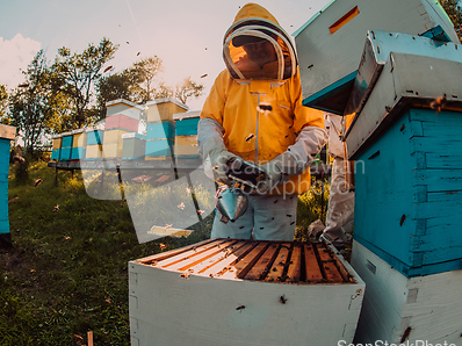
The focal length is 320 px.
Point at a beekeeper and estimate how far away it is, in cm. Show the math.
Pixel: (260, 124)
Endpoints: (253, 4), (267, 238)
Span in the image = sqrt((267 - 253)^2 + (238 - 4)^2) = 234 px
Real span ≈ 109.0 cm
Distance = focal length * real span / span in the image = 320 * 109.0 / 234 = 149.1 cm
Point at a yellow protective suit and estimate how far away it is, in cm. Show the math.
Pixel: (261, 103)
Endpoints: (240, 11), (282, 192)
Span in the image = sqrt((282 - 240)^2 + (192 - 11)^2) = 186 px
Real span ≈ 86.6 cm
Distance = focal length * real span / span in the image = 320 * 86.6 / 186 = 149.0 cm
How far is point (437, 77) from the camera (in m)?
0.69
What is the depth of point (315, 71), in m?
1.05
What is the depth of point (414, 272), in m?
0.70
